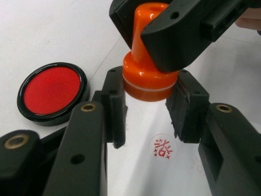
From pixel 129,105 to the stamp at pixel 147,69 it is 9 cm.
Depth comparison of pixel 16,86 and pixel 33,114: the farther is pixel 16,86.
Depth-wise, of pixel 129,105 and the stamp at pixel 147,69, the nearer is the stamp at pixel 147,69.
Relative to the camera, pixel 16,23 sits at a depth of 26 cm.
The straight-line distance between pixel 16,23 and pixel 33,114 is 18 cm.
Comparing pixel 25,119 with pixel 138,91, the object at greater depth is pixel 25,119.
